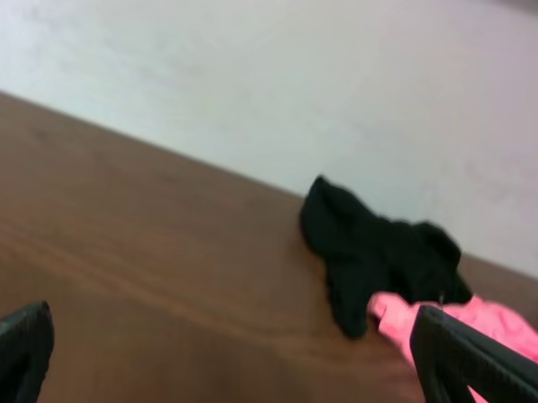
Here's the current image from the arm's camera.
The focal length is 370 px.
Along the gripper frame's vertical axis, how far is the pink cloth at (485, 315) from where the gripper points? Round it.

Go 22 centimetres down.

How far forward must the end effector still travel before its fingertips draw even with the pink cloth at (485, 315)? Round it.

About 26 centimetres along the axis.

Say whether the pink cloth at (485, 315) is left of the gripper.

No.

